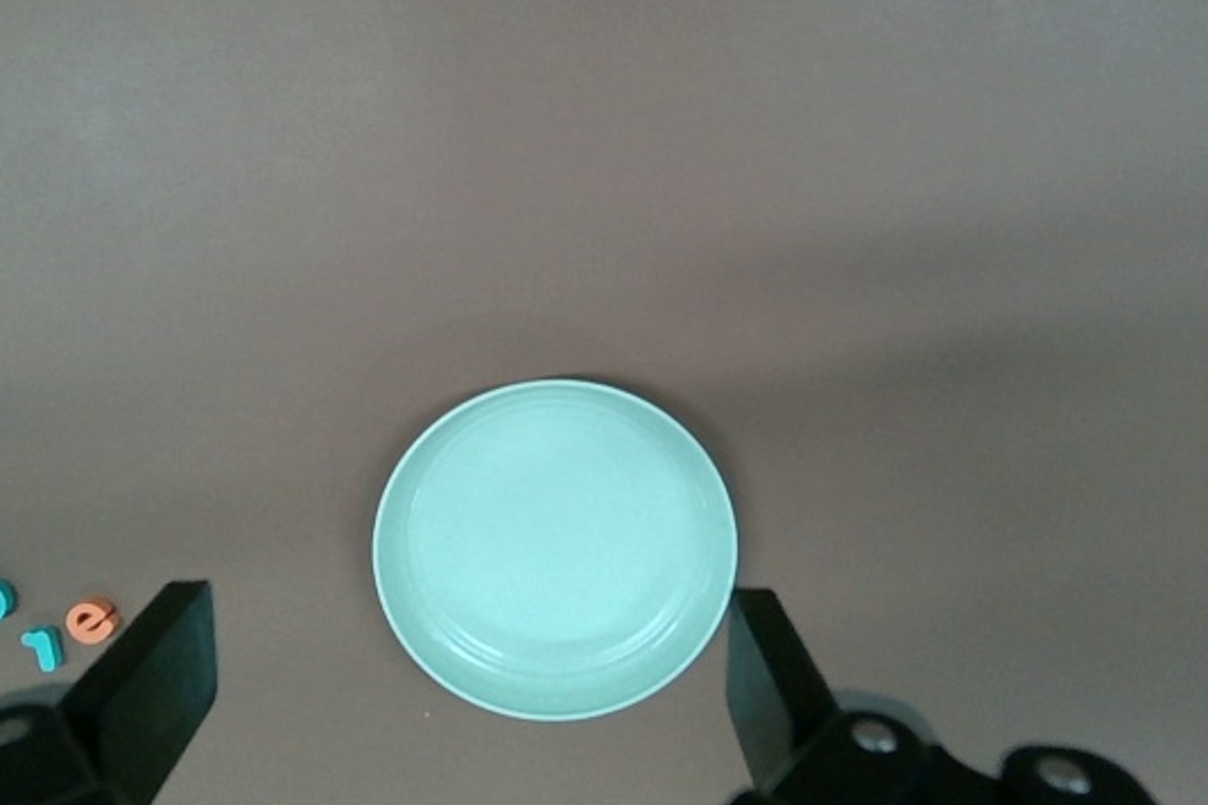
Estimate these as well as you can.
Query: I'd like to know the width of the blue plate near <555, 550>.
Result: Looks like 20 cm.
